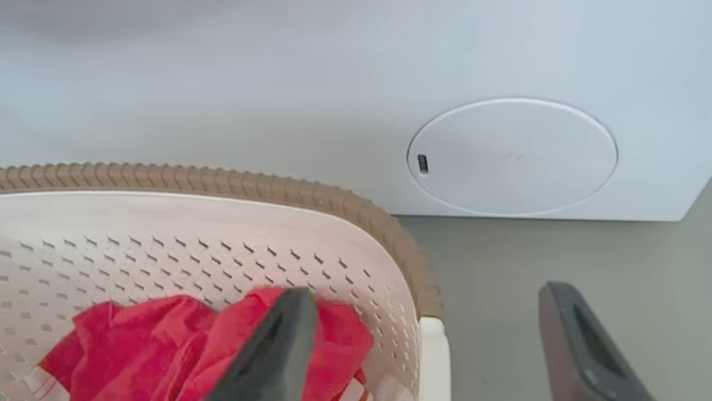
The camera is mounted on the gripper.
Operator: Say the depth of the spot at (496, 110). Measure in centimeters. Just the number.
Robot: 28.4
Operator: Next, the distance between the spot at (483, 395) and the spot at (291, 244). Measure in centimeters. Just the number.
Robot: 15.3
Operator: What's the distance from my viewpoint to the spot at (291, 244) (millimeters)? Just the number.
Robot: 272
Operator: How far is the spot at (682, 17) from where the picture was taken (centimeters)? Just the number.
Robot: 21.9
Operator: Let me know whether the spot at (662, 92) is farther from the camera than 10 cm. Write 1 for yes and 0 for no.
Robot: 1
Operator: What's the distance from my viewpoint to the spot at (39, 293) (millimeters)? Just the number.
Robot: 363
